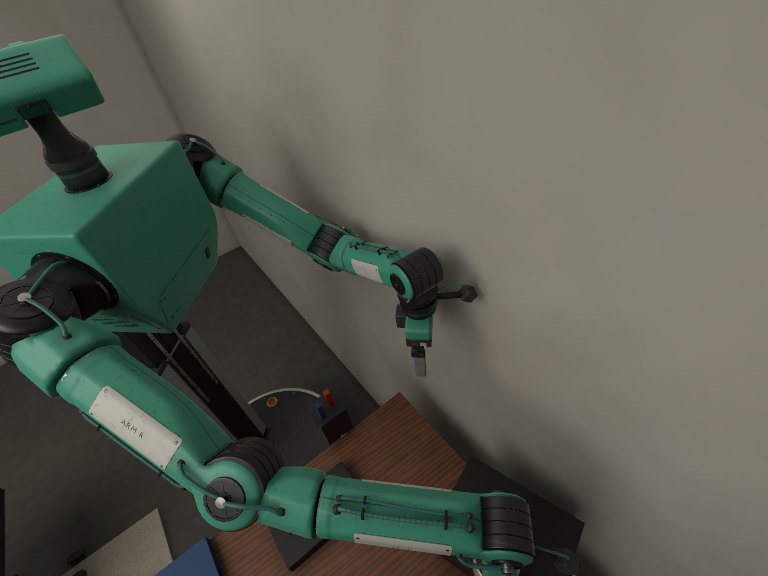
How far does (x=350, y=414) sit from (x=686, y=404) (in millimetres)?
1628

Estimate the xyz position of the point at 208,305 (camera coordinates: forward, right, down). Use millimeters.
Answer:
(2624, -1194, 119)

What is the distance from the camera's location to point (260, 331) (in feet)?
7.866

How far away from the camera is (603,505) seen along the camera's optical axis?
74.3 centimetres

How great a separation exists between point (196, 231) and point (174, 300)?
162 mm

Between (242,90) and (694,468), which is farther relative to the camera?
(242,90)

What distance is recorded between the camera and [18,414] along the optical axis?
2181 millimetres

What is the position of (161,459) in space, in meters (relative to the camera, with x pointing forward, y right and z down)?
(0.521, -0.300, 0.232)

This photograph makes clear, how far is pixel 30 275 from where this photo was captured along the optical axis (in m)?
0.583

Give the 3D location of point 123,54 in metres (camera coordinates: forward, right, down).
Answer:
(2.064, -1.395, -1.250)

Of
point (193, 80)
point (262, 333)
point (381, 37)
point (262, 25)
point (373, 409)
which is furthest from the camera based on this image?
point (262, 333)

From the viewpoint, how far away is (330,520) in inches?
19.89

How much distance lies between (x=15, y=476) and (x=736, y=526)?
9.076 ft

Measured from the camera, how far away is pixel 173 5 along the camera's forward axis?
1295 millimetres

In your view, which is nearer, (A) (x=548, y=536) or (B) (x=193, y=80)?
(A) (x=548, y=536)

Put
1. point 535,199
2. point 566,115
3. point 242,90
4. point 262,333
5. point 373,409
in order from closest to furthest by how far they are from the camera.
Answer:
1. point 566,115
2. point 535,199
3. point 242,90
4. point 373,409
5. point 262,333

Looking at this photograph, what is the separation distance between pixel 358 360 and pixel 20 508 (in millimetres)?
1724

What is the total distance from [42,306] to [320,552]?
2.494 feet

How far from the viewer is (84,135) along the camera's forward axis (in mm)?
2136

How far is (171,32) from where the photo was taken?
1488mm

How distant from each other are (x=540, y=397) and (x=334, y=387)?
1473 mm

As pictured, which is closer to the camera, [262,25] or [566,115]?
[566,115]

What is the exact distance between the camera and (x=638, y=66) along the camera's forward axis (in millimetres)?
335
